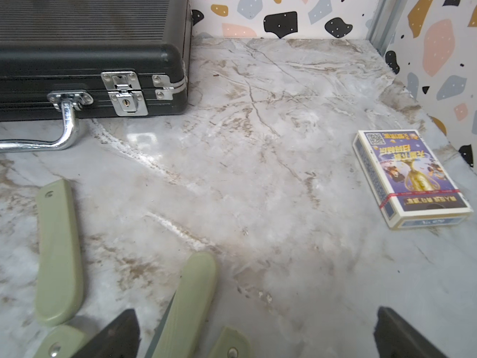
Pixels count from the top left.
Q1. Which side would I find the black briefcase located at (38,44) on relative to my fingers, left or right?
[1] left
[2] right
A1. 1

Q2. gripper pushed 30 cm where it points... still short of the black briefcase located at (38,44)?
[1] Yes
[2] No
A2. 2

